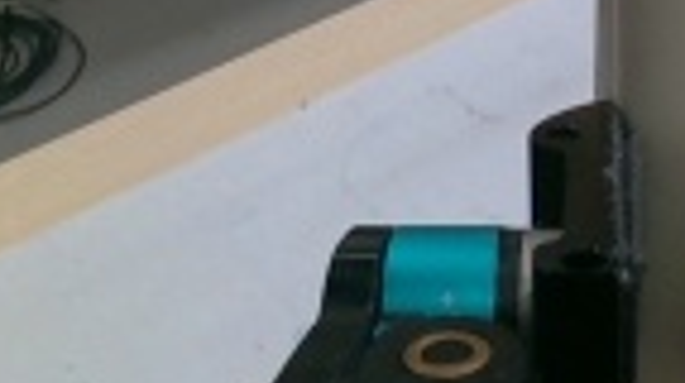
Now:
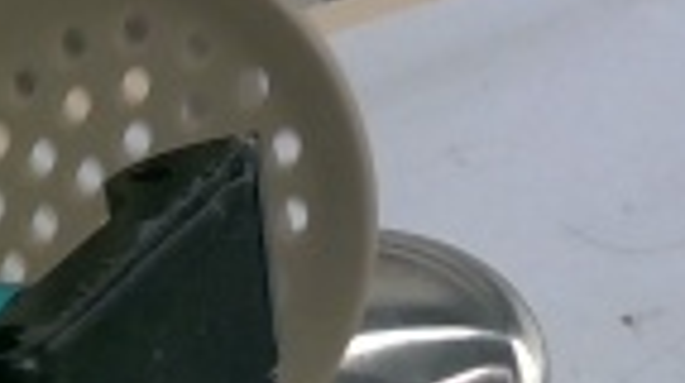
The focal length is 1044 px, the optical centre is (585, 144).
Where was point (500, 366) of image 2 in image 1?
out of view
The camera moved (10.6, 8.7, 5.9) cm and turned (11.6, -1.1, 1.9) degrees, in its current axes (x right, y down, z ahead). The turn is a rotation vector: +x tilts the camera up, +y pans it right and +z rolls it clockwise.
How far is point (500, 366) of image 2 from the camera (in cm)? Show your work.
In image 1: out of view, so can't triangulate
Depth ≈ 30.5 cm
